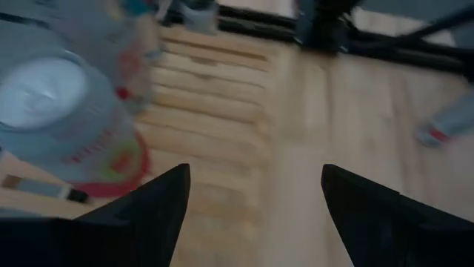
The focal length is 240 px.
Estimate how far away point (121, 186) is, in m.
0.192
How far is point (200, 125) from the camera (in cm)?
25.6
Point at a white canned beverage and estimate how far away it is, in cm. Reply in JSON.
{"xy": [68, 132], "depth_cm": 12.3}
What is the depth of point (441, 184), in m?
0.426
